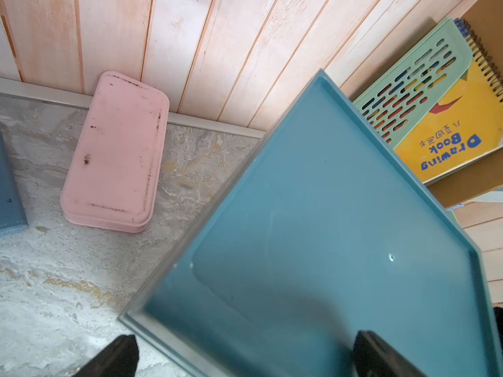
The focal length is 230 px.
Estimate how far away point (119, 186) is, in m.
0.262
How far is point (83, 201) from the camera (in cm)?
23.9
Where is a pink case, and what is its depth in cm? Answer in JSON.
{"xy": [110, 184], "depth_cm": 25.8}
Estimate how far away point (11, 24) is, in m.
0.248
